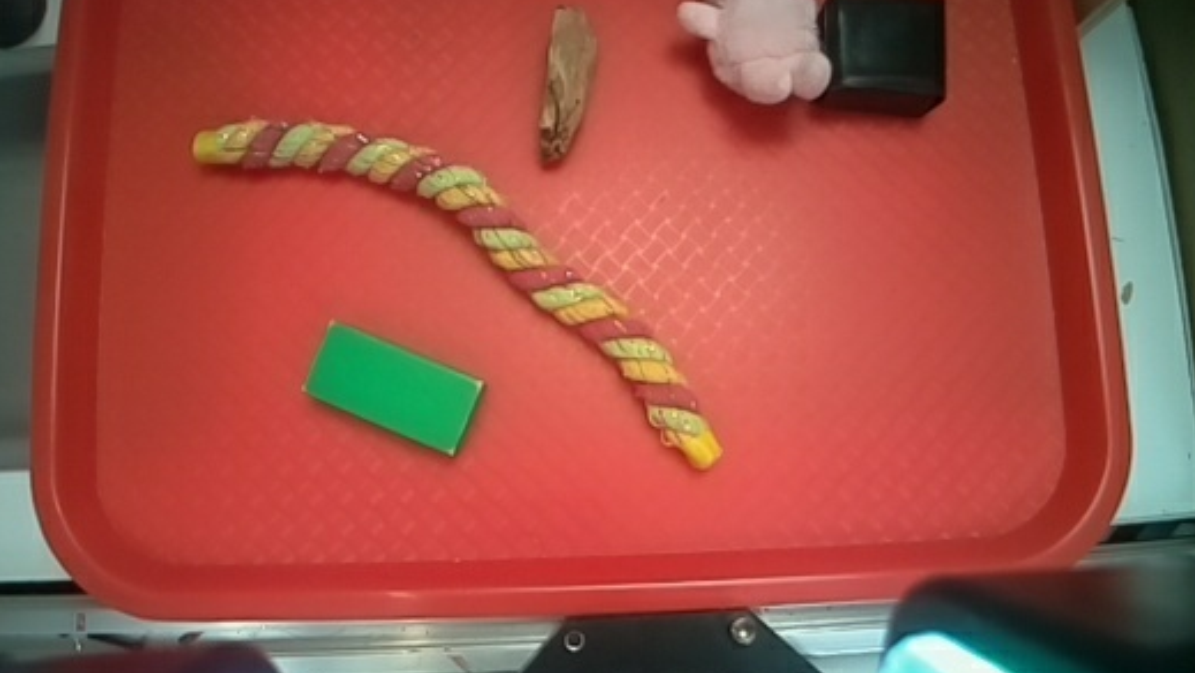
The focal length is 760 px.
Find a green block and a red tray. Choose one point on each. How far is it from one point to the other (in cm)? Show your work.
Green block: pixel (392, 390), depth ≈ 27.1 cm
Red tray: pixel (592, 561), depth ≈ 27.8 cm
Offset in the image plane ≈ 9.5 cm
Depth offset = 27.8 − 27.1 = 0.7 cm
Distance = √(offset in the image plane² + depth offset²) = √(9.5² + 0.7²) = 9.5 cm
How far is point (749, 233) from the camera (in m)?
0.293
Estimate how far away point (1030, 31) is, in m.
0.298
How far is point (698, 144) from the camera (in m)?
0.296
